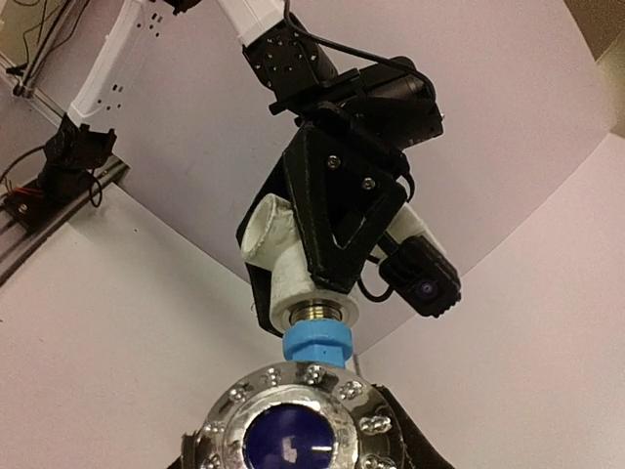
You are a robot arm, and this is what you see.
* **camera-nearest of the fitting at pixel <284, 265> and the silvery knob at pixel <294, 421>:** silvery knob
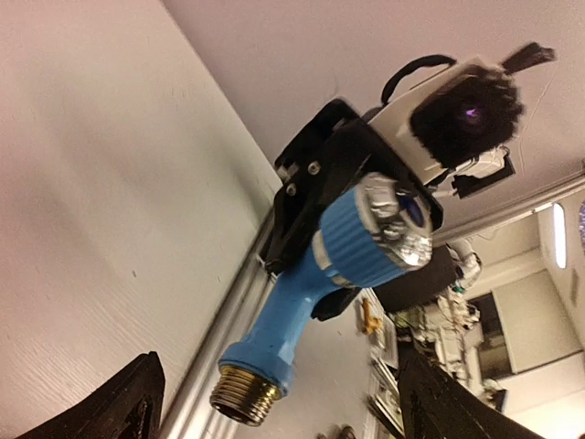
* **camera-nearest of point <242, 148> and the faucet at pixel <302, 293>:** faucet at pixel <302, 293>
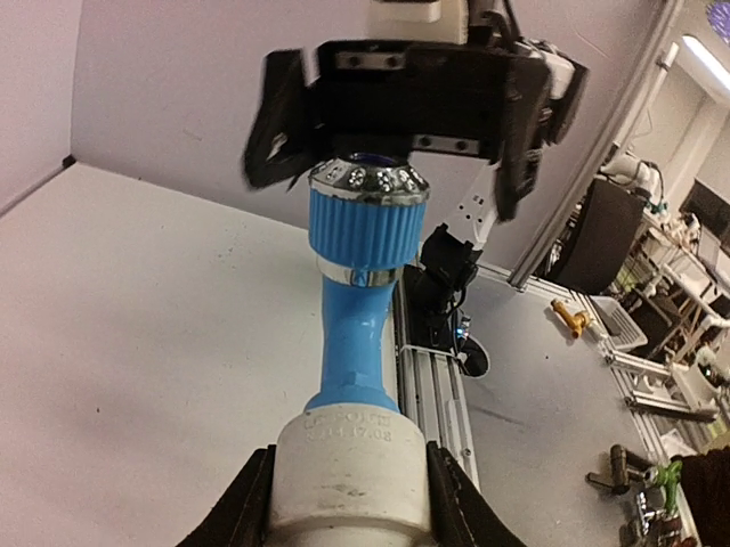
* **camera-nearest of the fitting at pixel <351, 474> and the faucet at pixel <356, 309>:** fitting
